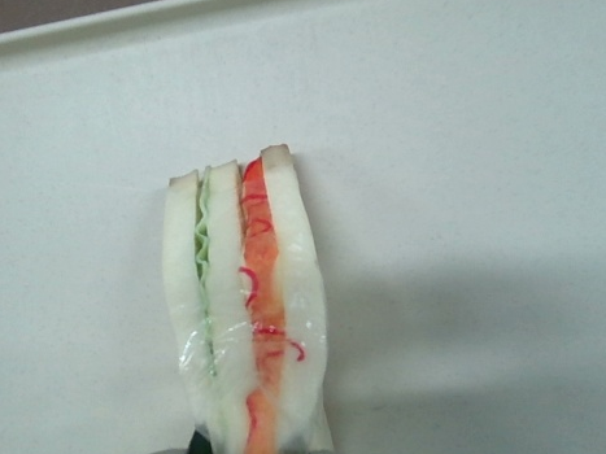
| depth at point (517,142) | 0.20 meters |
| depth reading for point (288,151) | 0.19 meters |
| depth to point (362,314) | 0.21 meters |
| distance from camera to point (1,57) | 0.21 meters |
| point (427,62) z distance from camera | 0.20 meters |
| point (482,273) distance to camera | 0.20 meters |
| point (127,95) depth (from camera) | 0.21 meters |
